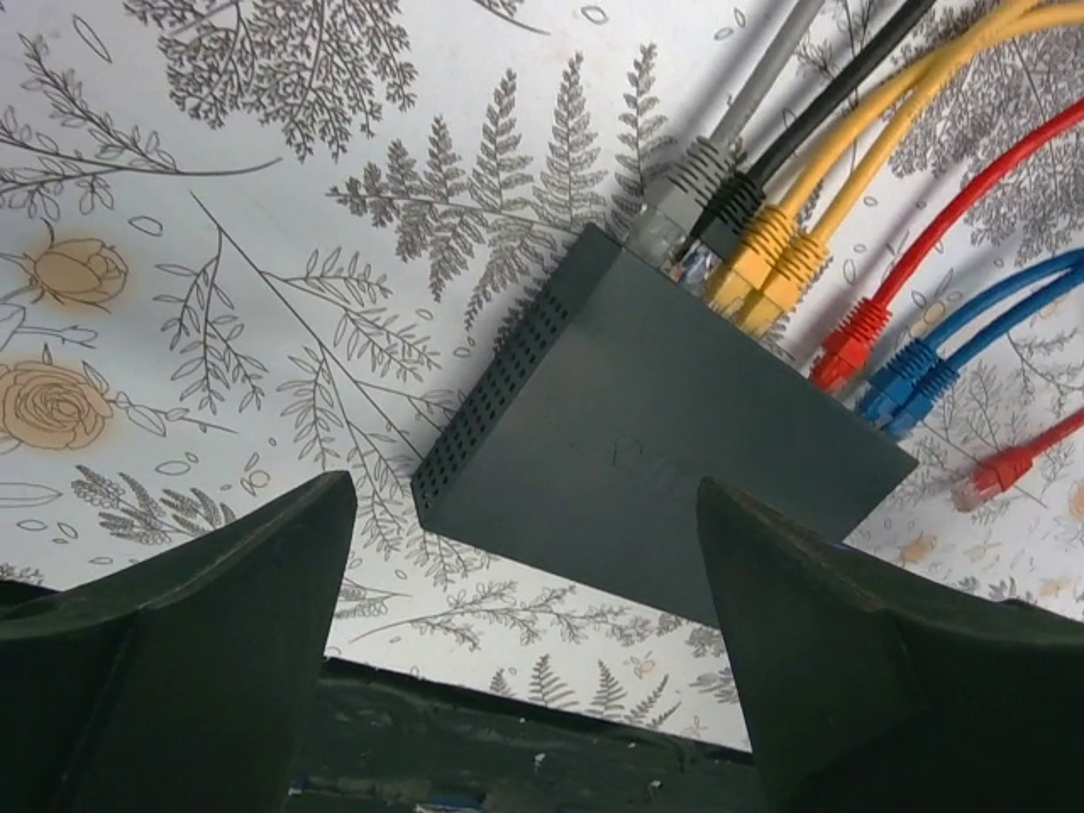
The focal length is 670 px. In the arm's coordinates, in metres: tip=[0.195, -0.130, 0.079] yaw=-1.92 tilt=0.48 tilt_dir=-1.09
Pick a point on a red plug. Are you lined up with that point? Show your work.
Red plug: pixel (849, 346)
Going straight down, the gripper lands at: (455, 372)
Gap right in the picture: about 0.129 m
Gap up in the picture: about 0.000 m
Picture right, in the arm's axes = (cos(yaw), sin(yaw)) = (cos(-1.92), sin(-1.92)) = (-0.342, -0.940)
Picture up, in the arm's axes = (-sin(yaw), cos(yaw)) = (0.940, -0.342)
Move = gap right * picture right + gap up * picture up = 0.129 * (-0.342, -0.940) + 0.000 * (0.940, -0.342) = (-0.044, -0.121) m
Target = tip + move = (0.195, -0.130) + (-0.044, -0.121) = (0.151, -0.251) m
Length of the move = sqrt((-0.044)^2 + (-0.121)^2) = 0.129 m
Lined up (within 0.02 m)? 0.129 >= 0.02, so no
